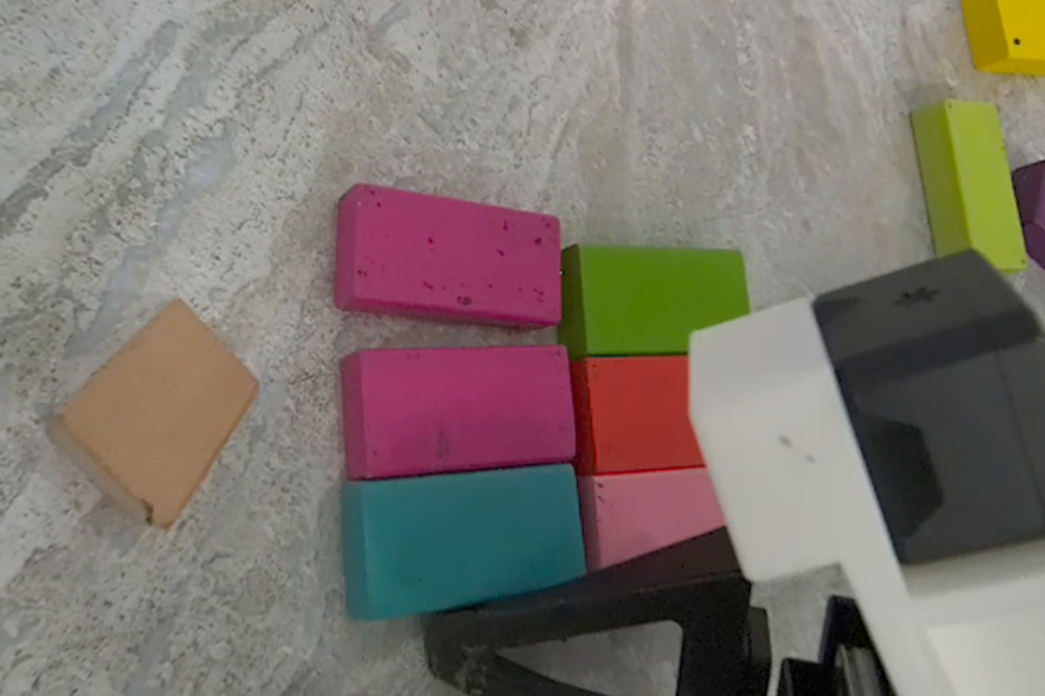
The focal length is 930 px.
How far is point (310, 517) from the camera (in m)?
0.228
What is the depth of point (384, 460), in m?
0.224
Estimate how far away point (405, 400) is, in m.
0.229
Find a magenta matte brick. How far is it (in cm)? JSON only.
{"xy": [455, 413], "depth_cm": 23.3}
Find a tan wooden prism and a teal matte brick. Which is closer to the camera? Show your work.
Tan wooden prism: pixel (154, 413), depth ~ 19.1 cm
Teal matte brick: pixel (455, 542), depth ~ 22.6 cm
Compare the depths: 19.1 < 22.6
Answer: tan wooden prism
